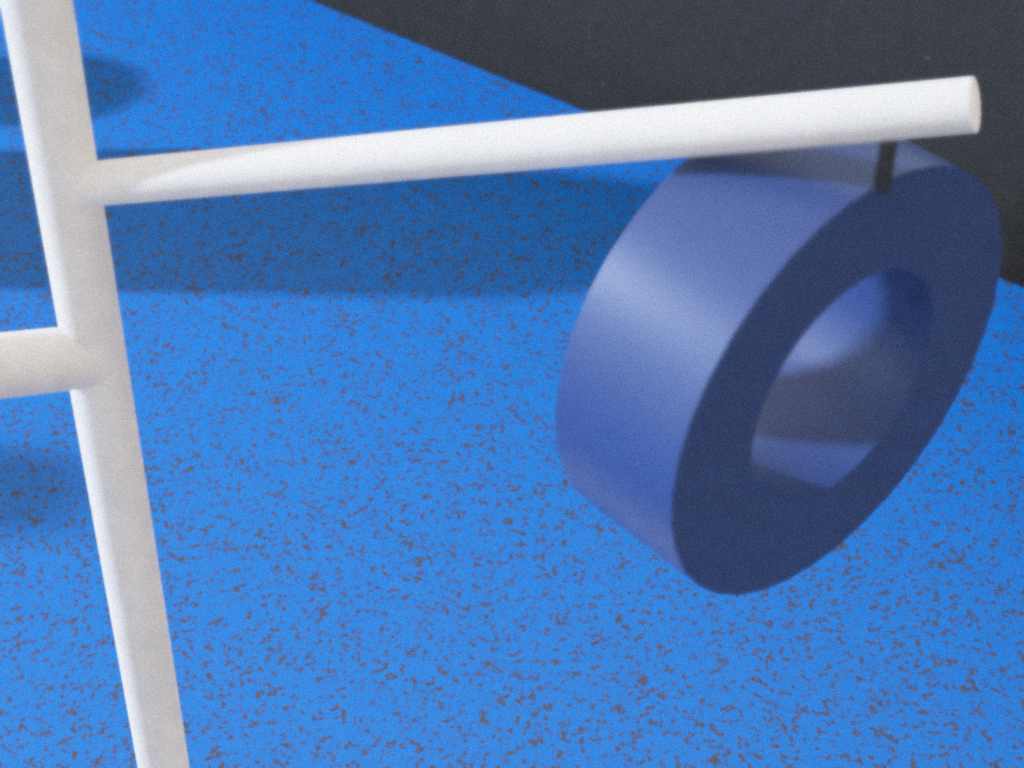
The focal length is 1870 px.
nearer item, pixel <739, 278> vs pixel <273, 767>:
Pixel <739, 278>.
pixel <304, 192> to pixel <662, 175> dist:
15 cm.
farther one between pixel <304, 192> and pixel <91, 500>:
Pixel <304, 192>.
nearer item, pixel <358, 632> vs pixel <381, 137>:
Pixel <381, 137>.
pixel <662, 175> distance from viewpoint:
80 cm.
